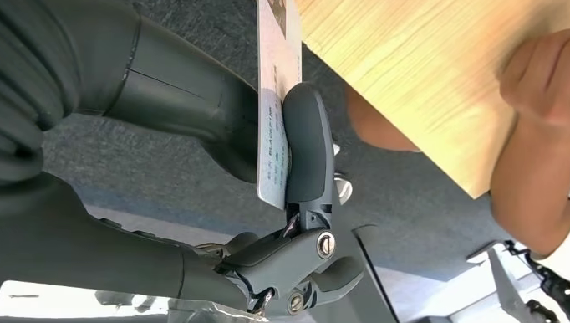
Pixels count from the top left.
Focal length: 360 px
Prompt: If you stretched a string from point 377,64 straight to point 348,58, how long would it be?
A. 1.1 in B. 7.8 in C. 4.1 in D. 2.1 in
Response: A. 1.1 in

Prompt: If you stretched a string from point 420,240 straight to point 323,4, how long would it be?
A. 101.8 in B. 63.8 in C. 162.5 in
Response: A. 101.8 in

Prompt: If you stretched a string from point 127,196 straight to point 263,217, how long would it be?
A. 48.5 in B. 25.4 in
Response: B. 25.4 in

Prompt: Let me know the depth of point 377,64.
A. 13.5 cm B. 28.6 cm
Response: B. 28.6 cm

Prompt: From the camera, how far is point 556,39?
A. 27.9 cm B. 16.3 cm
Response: A. 27.9 cm

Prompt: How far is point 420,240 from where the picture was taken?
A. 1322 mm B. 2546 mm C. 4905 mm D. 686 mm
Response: B. 2546 mm

